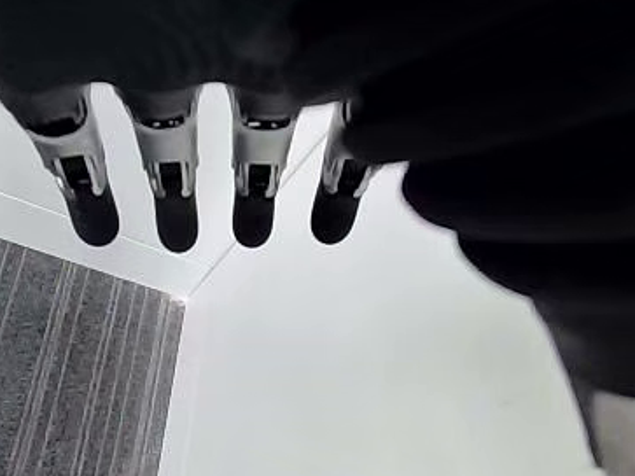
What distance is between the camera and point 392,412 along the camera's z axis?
0.292 metres

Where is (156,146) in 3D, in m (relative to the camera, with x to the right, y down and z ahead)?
(-0.040, -0.022, 0.129)

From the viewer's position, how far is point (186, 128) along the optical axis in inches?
4.88

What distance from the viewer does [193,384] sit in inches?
23.68

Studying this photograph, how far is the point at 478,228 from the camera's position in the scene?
0.081m

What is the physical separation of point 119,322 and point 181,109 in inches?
25.08

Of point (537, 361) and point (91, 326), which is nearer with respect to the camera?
point (537, 361)

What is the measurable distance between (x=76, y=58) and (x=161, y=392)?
2.139 ft

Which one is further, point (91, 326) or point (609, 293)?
point (91, 326)

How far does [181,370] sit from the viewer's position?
66.6 centimetres

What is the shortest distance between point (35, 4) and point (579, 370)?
96 mm

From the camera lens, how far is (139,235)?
2.043ft

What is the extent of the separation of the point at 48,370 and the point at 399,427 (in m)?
0.491

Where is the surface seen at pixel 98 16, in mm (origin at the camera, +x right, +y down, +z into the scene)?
(-29, -29, 70)

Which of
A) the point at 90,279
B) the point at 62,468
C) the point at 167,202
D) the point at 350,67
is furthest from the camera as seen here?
the point at 90,279

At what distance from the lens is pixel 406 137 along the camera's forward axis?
3.06 inches

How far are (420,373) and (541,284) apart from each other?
214 millimetres

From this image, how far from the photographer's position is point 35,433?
555 mm

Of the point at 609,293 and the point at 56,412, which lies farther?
the point at 56,412

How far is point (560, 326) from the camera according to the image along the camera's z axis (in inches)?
3.37

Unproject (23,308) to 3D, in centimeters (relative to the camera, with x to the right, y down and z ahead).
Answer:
(-36.8, 8.5, 61.5)

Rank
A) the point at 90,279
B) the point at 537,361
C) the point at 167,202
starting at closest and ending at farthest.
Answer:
the point at 167,202, the point at 537,361, the point at 90,279

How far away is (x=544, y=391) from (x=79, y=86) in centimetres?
20.8
